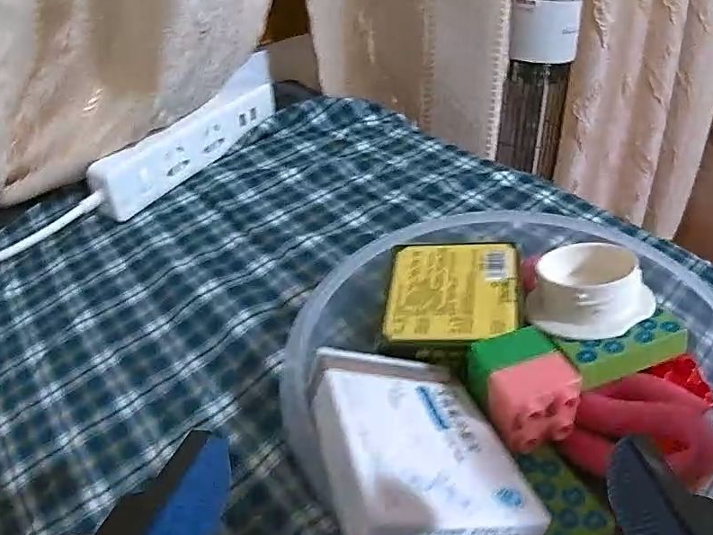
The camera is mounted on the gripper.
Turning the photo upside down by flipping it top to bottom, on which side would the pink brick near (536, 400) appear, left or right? right
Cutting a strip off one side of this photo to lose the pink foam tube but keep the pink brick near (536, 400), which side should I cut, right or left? right
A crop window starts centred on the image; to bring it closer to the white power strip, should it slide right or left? left
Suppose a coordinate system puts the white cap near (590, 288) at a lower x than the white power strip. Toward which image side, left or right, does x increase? left
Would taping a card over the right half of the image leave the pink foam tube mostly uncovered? no
